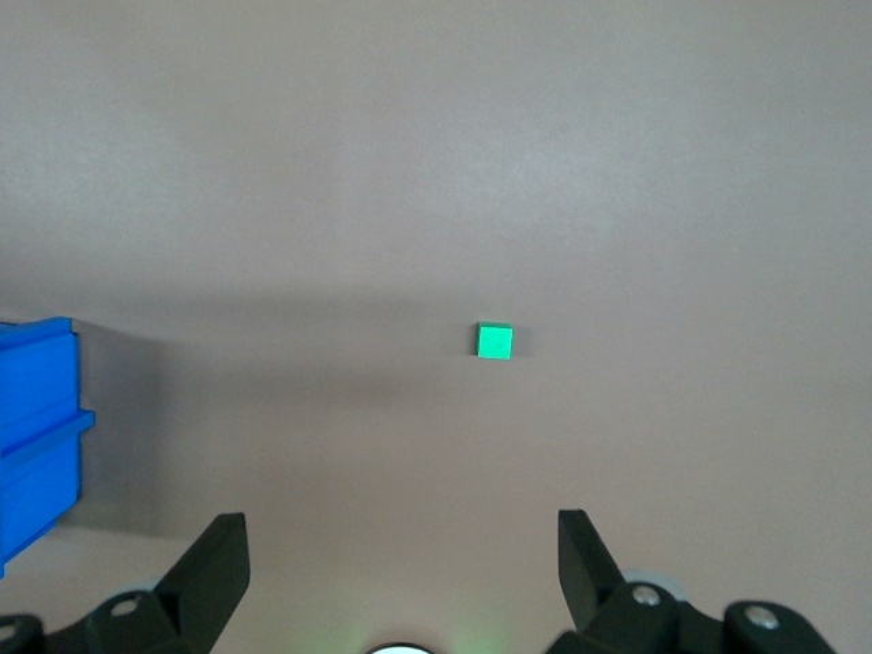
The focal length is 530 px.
The green cube at (495, 341) measures 4 cm across.
Along the camera's viewing axis, the green cube at (495, 341) is 59 cm out.
The range from the camera to the blue open bin at (34, 424) is 57 cm.
